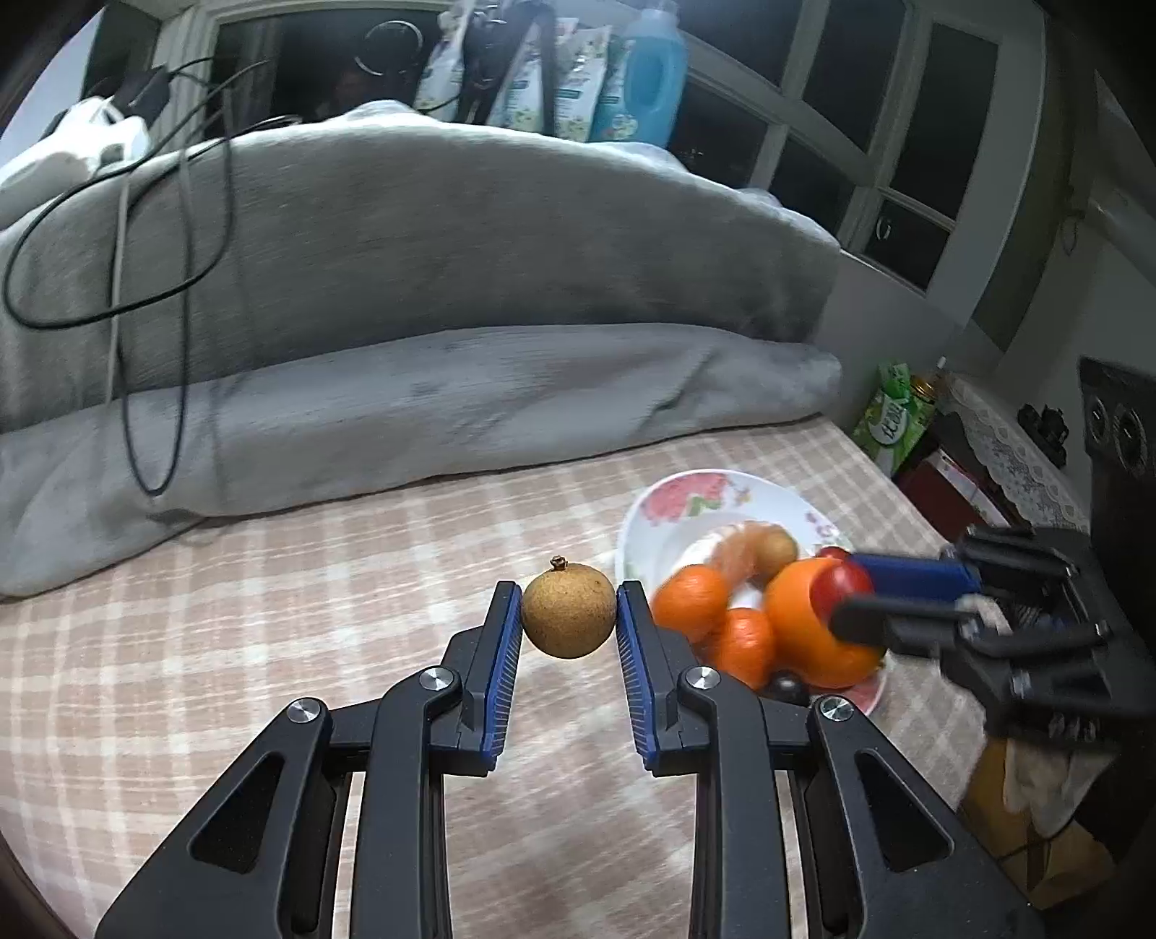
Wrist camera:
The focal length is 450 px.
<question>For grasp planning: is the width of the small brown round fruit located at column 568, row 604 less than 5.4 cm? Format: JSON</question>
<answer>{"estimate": true}</answer>
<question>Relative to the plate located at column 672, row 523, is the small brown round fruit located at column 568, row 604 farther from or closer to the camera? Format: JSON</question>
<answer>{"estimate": "closer"}</answer>
